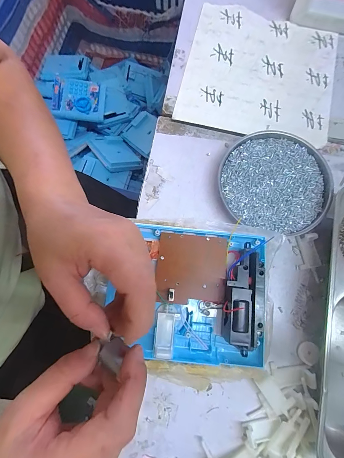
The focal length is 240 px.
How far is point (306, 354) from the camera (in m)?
0.269
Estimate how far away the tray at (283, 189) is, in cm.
30.8
